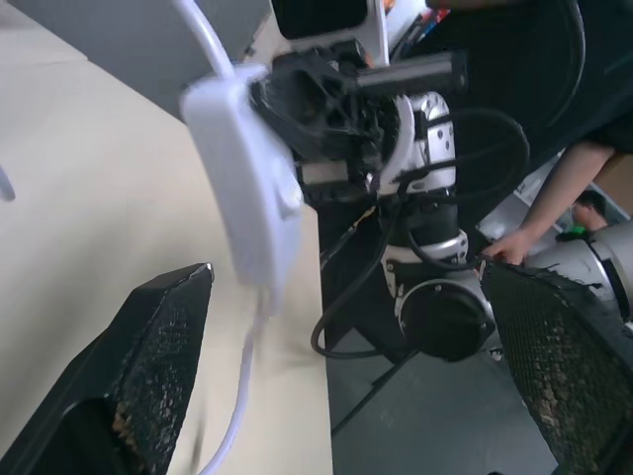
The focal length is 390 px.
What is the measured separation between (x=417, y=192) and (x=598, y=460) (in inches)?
8.99

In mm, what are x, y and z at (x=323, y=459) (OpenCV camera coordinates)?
(5, 147, 258)

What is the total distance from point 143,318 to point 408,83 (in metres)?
0.116

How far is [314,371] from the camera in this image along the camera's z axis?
31.7 centimetres

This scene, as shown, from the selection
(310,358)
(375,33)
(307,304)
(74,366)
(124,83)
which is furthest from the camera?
(124,83)

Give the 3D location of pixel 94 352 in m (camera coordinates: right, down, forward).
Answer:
(-0.035, 0.018, 0.061)

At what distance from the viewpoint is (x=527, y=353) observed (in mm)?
82

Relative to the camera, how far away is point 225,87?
0.078 meters

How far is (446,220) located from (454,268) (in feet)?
0.122

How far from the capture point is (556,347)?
0.072 meters

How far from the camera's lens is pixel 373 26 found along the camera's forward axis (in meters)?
0.164

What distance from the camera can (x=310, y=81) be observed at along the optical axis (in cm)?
10.3

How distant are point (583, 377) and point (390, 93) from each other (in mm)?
106

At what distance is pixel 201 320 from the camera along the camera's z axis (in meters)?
0.092

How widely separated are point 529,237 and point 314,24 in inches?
35.29

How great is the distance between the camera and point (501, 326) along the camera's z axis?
9.4cm

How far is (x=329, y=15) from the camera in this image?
161mm

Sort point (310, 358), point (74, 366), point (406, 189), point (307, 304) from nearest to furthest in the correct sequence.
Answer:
point (74, 366)
point (406, 189)
point (310, 358)
point (307, 304)

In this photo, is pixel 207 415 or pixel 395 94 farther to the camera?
pixel 207 415

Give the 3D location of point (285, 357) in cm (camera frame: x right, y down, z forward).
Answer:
(-2.5, 9.4, 31.0)

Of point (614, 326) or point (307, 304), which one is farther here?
point (307, 304)

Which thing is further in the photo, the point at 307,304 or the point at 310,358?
the point at 307,304
